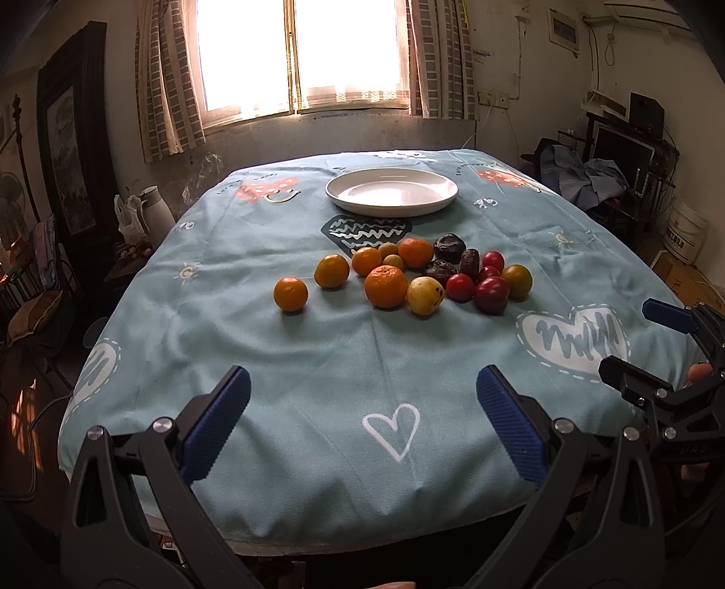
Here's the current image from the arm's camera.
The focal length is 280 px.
[INFO] the spotted yellow fruit @ [424, 295]_width: 37 millimetres
[INFO] foreground pick, the yellow-green fruit @ [516, 281] vs the empty white plate: the yellow-green fruit
[INFO] depth of the white jug: 841 millimetres
